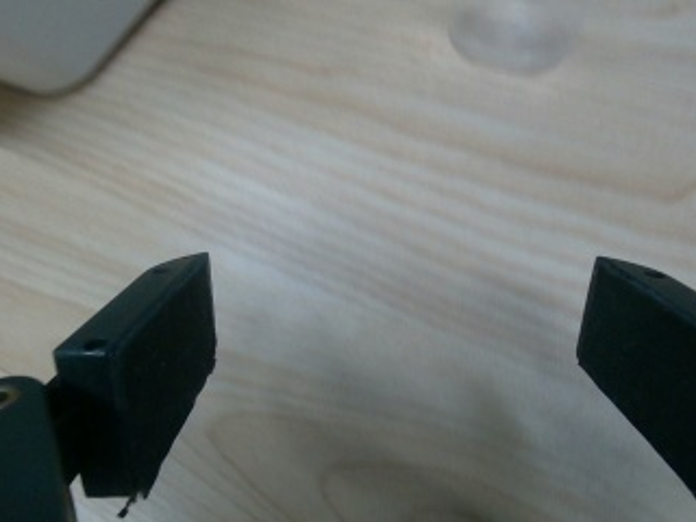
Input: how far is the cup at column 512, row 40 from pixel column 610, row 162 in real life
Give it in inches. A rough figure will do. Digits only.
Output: 3
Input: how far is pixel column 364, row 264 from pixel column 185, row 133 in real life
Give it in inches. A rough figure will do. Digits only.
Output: 3
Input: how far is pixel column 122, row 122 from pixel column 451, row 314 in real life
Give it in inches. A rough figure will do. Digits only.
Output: 5
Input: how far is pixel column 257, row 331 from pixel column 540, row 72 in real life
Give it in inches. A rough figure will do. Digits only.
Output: 6
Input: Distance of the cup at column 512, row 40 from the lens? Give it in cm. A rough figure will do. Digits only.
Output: 19
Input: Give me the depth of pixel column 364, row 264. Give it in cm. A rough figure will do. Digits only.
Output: 14
